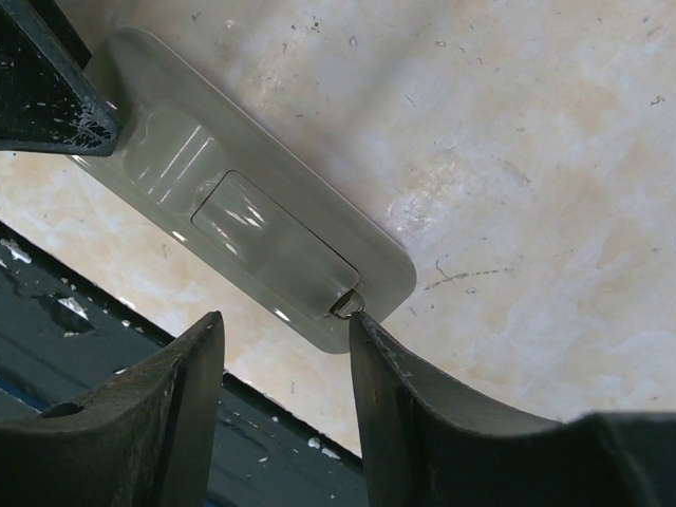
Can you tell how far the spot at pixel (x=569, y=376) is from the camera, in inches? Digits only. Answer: 7.9
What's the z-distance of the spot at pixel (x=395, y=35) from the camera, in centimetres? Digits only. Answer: 15.2
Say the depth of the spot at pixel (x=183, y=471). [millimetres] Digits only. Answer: 89
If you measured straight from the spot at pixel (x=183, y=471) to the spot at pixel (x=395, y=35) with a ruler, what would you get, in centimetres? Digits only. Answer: 14.1
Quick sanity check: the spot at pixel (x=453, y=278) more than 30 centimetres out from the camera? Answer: No.
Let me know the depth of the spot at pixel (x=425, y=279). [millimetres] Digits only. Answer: 183
